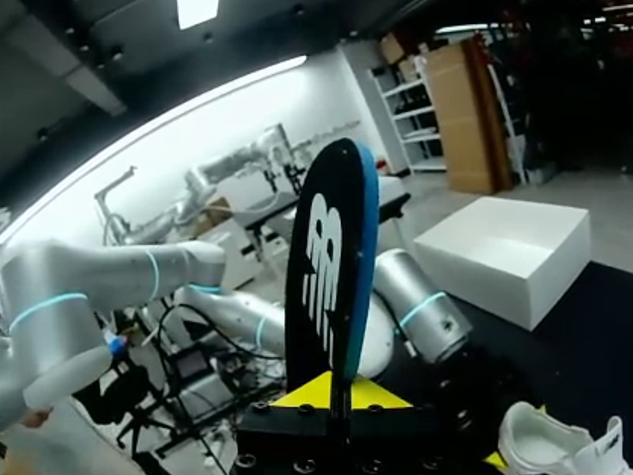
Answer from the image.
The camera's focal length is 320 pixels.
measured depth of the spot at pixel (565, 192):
243 cm
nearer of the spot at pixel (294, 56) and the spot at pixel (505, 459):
the spot at pixel (505, 459)
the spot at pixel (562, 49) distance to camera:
264 cm
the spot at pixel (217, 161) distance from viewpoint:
147 cm
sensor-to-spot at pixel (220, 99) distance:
434 cm
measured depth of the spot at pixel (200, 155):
436 cm
